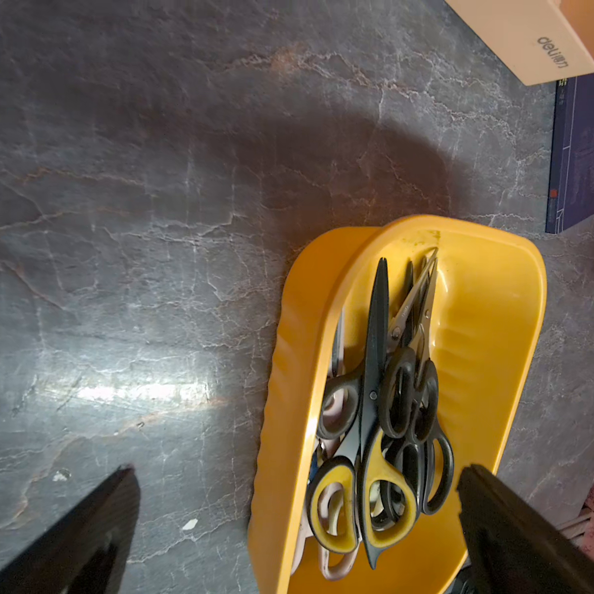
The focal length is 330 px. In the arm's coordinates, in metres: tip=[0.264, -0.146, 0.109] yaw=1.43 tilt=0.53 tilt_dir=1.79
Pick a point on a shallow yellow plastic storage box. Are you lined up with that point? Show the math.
Shallow yellow plastic storage box: at (491, 273)
Where the gripper would land: (209, 346)
Gap right in the picture: about 0.171 m
Gap up in the picture: about 0.027 m
Picture right, in the arm's axes = (cos(yaw), sin(yaw)) = (cos(1.43), sin(1.43)) = (0.140, 0.990)
Picture up, in the arm's axes = (-sin(yaw), cos(yaw)) = (-0.990, 0.140)
Move = gap right * picture right + gap up * picture up = 0.171 * (0.140, 0.990) + 0.027 * (-0.990, 0.140) = (-0.003, 0.173) m
Goal = tip + move = (0.264, -0.146) + (-0.003, 0.173) = (0.261, 0.027) m
Distance to move = sqrt((-0.003)^2 + 0.173^2) = 0.173 m
Lined up (within 0.02 m)? 0.173 >= 0.02, so no
